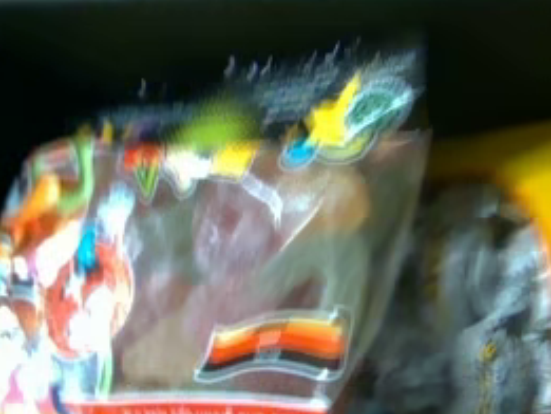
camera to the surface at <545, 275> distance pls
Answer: About 0.143 m.
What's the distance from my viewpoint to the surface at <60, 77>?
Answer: It's about 0.180 m away.
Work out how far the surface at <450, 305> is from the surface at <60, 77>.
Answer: Roughly 0.114 m in a straight line.
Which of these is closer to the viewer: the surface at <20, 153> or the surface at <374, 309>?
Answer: The surface at <374, 309> is the nearer one.
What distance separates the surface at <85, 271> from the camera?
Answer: Roughly 0.151 m.
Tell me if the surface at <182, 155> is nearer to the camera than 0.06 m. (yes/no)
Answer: no
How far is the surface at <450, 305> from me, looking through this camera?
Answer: It's 0.146 m away.
